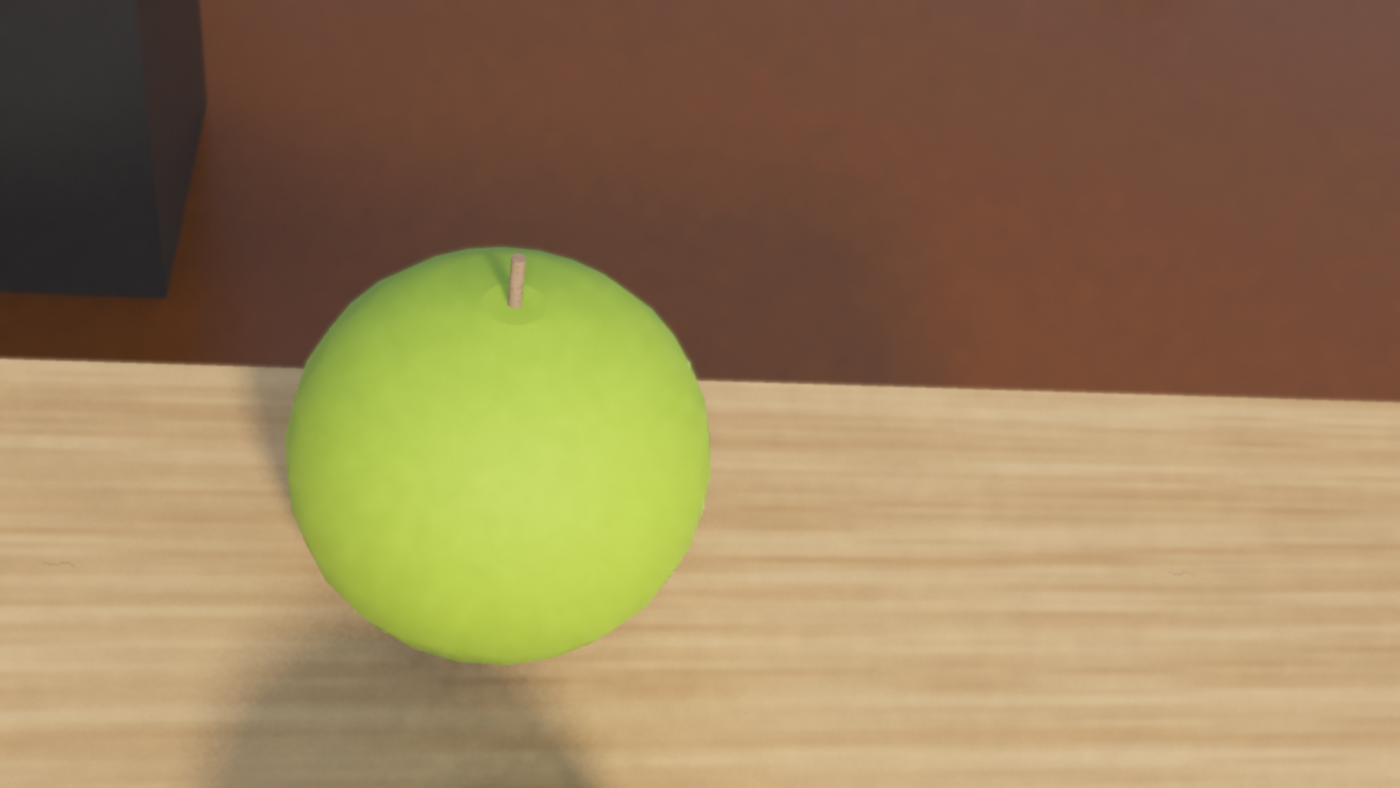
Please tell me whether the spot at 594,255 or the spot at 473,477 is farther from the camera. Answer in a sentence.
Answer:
That would be the spot at 594,255.
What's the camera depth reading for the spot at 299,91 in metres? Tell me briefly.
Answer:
Estimated at 1.811 m.
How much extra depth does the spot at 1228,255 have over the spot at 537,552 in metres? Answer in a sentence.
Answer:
That's about 1.577 m.
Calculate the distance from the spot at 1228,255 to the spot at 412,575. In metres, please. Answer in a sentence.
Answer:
That's roughly 1.723 m.
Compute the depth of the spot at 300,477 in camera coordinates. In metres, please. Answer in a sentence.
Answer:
The spot at 300,477 sits about 0.276 m away.
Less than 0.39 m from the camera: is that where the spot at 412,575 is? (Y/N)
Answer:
Y.
